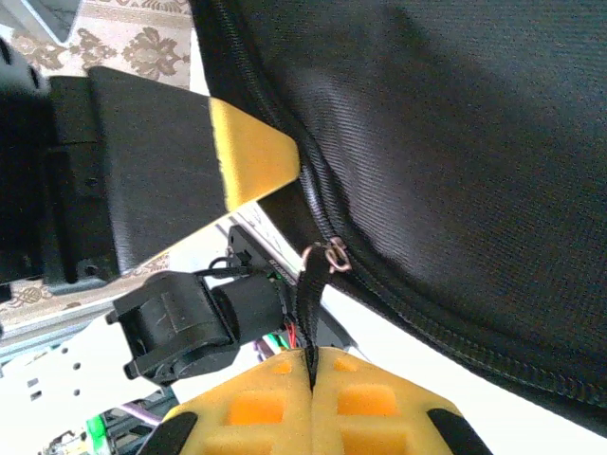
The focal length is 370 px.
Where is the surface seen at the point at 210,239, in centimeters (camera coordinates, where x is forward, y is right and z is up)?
(50.8, -13.2, -1.7)

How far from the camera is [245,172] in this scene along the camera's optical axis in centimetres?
11.6

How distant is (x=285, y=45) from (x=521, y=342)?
130 mm

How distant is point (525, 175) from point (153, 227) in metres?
0.11

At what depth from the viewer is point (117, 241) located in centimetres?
10.8

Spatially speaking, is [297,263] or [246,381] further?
[297,263]

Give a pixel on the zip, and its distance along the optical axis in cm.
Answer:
(427, 314), 11.1 cm

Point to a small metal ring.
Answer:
[334,254]

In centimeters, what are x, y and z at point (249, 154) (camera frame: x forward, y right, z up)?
(11.9, -1.8, 2.3)

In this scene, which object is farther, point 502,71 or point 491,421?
point 491,421

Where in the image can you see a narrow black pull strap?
[308,303]

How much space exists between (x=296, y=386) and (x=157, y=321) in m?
0.25

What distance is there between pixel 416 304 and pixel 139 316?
0.25 metres

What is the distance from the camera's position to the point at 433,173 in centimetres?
11.3

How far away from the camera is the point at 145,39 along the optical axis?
1.564ft

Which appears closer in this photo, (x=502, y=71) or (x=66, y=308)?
(x=502, y=71)

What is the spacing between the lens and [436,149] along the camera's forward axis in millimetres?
114

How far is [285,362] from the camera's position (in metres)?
0.08

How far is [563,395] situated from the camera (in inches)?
3.56

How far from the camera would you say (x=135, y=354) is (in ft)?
0.92
